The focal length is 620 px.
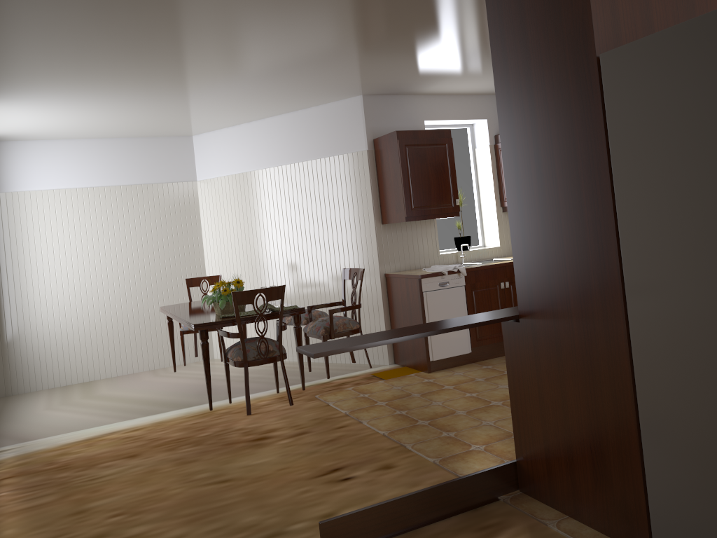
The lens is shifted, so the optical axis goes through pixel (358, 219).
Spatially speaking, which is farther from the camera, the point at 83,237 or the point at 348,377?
the point at 83,237

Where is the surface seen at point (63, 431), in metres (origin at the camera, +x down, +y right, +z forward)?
(1.54, -2.15, 4.51)

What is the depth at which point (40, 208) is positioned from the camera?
6124mm

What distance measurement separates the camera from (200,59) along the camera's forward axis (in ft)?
13.3

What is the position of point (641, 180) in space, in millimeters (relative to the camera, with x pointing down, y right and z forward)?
(-129, 931, 2040)

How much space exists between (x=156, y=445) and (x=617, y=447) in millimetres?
2878

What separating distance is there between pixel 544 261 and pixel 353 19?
6.20 feet

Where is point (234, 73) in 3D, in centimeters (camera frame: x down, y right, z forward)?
(-105, -89, 448)

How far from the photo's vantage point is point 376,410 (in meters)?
4.20

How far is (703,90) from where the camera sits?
5.96ft

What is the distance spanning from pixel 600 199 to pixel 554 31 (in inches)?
25.9

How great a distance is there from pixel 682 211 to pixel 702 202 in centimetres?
8

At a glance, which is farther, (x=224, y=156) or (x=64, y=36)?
(x=224, y=156)

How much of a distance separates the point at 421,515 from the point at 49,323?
485 centimetres

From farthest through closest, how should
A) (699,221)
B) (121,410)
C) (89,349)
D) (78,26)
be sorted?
(89,349), (121,410), (78,26), (699,221)

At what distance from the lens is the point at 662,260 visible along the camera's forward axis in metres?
1.99

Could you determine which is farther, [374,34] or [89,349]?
[89,349]

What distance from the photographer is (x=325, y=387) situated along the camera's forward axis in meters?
4.99

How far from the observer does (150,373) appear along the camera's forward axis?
20.6 ft

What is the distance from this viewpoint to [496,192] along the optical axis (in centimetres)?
618

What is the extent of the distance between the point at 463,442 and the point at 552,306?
4.34ft

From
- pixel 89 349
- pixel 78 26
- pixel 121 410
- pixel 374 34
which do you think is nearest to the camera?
pixel 78 26

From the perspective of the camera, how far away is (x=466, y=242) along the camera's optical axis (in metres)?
6.06
